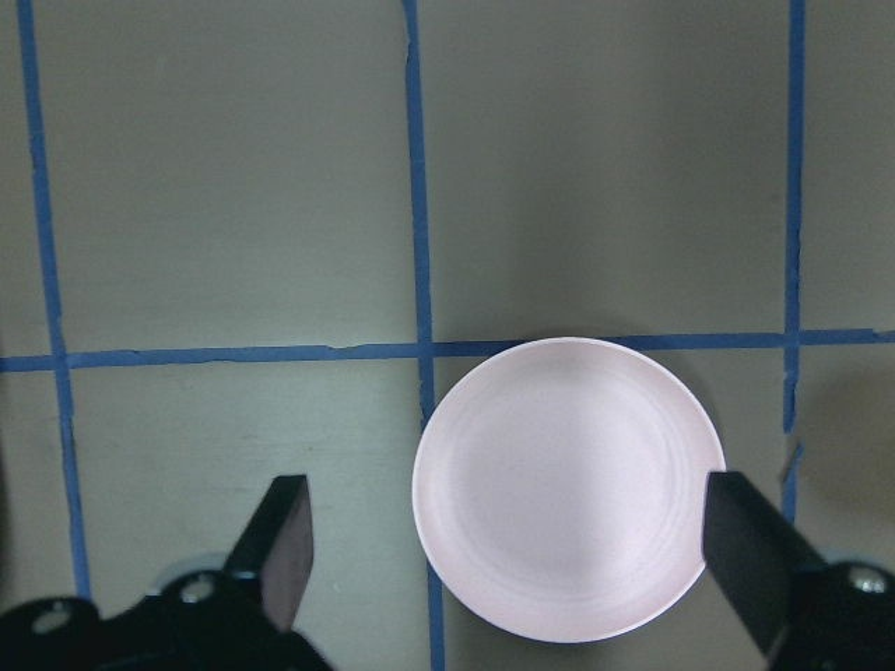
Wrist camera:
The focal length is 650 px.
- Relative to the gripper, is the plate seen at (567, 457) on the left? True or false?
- false
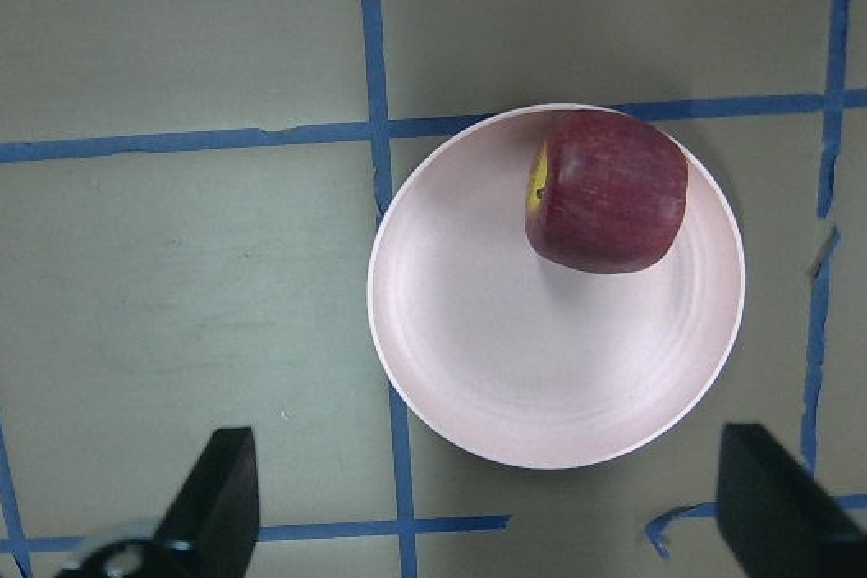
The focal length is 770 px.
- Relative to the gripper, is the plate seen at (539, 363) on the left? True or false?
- false
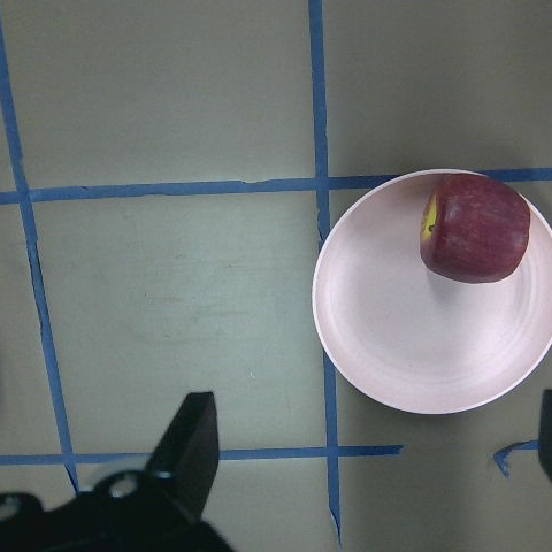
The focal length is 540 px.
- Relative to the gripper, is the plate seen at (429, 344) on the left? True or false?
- false
